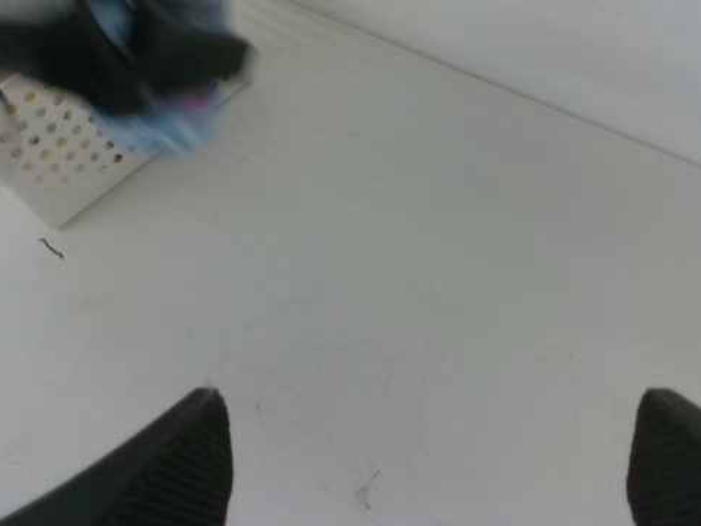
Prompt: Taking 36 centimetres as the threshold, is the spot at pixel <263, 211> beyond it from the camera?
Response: Yep.

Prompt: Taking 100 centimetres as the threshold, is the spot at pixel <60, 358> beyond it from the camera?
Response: Nope.

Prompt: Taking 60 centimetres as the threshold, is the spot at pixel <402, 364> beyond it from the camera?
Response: Nope.

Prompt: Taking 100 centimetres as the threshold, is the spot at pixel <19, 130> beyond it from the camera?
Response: Nope.

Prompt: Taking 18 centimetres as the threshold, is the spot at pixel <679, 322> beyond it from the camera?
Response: Yep.

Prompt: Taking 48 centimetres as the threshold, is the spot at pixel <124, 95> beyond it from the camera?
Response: Nope.

